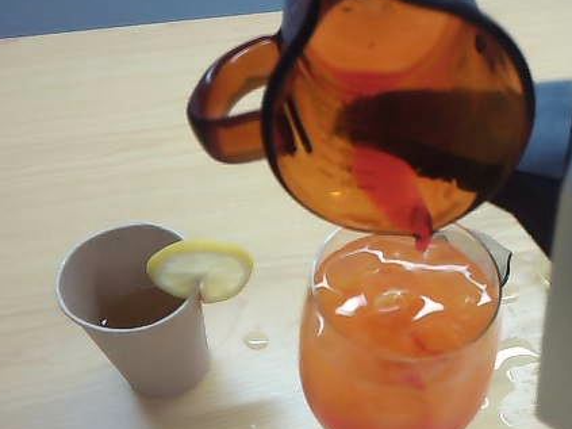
The actual length of the lemon slice is close to 5.4cm.
The lemon slice lies at roughly 32.3cm from the camera.
Of the two, the goblet and the cup, the farther is the goblet.
